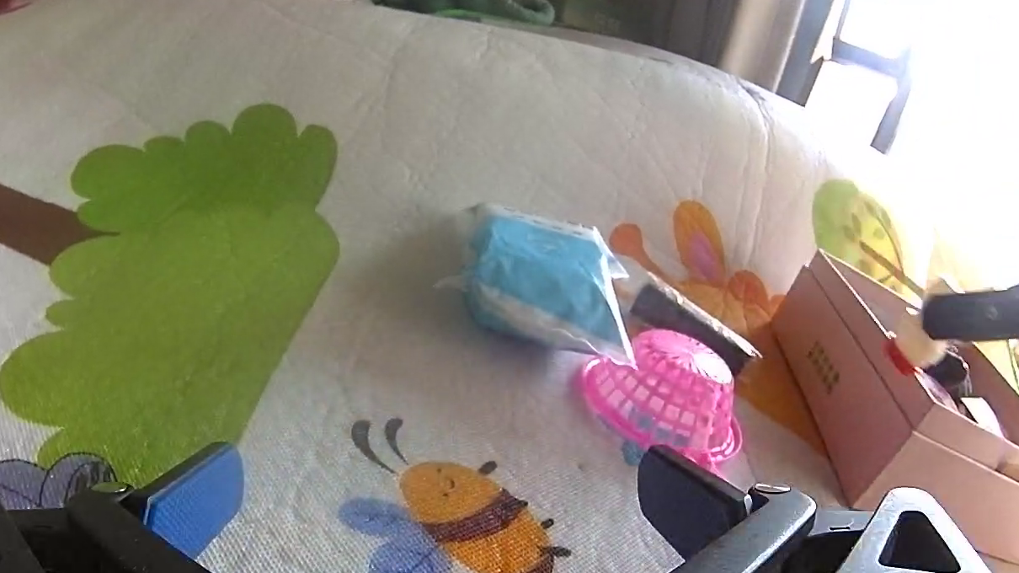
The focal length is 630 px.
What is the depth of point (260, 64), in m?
0.367
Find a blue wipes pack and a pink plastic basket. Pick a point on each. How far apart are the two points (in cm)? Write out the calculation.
Blue wipes pack: at (538, 281), depth: about 25.8 cm
Pink plastic basket: at (669, 403), depth: about 24.6 cm
Offset across the image: about 7.4 cm
Depth offset = 25.8 - 24.6 = 1.2 cm
Straight-line distance = sqrt(offset across the image^2 + depth offset^2) = sqrt(7.4^2 + 1.2^2) = 7.5 cm
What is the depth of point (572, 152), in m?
0.406
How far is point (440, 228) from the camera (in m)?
0.359
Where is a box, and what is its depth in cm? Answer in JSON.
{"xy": [850, 382], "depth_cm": 29.6}
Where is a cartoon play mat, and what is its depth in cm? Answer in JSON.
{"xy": [201, 264], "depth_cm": 25.9}
